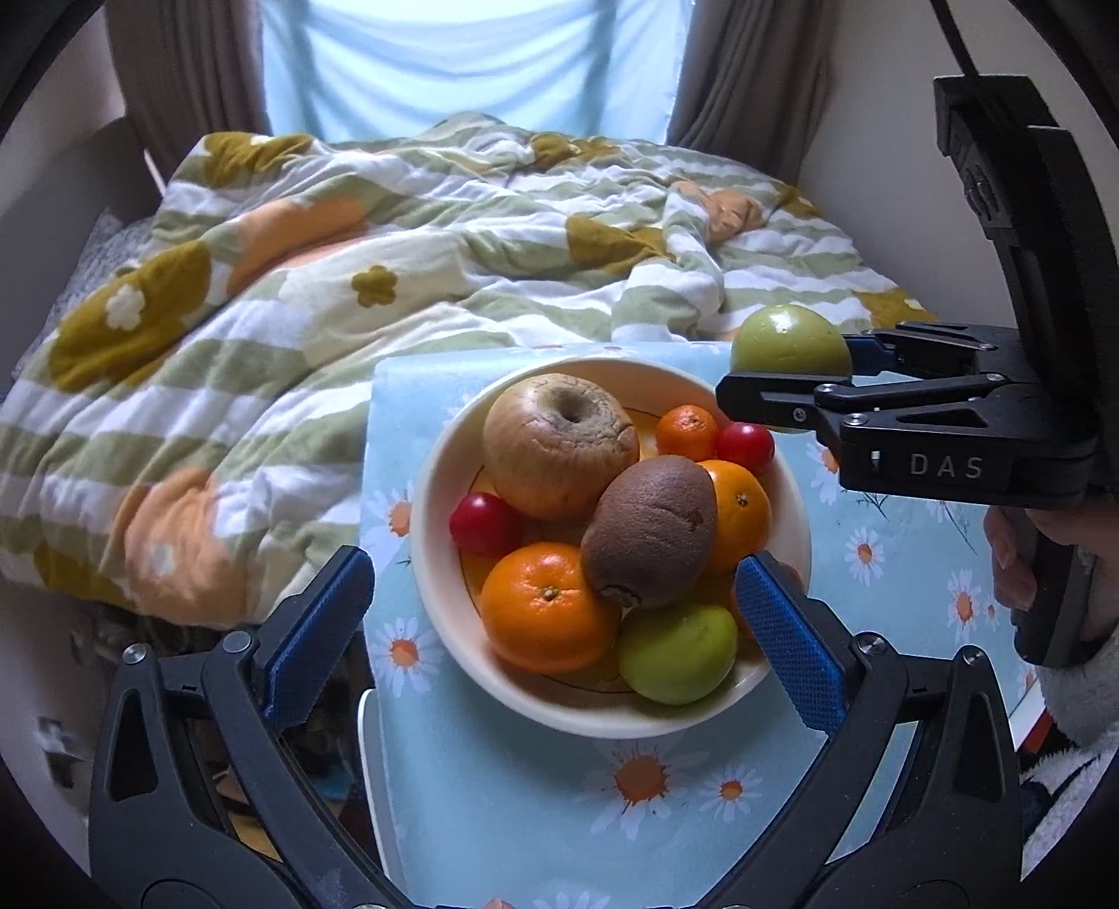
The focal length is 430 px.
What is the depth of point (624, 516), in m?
0.15
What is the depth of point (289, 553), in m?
0.36
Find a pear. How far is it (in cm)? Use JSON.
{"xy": [791, 343], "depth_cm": 14.0}
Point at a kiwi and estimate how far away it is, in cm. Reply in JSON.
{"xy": [651, 532], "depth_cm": 14.5}
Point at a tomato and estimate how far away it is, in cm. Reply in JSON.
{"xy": [745, 448], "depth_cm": 20.8}
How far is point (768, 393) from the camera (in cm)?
13.8
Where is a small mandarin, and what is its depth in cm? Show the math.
Position in the image: (687, 434)
Opposite edges: (655, 428), (718, 436)
Size in the image = √((718 - 655)² + (436 - 428)²) = 64 px
Real size ≈ 3.4 cm
Depth = focal length · real size / size in the image = 430 · 3.4 / 64 = 22.8 cm
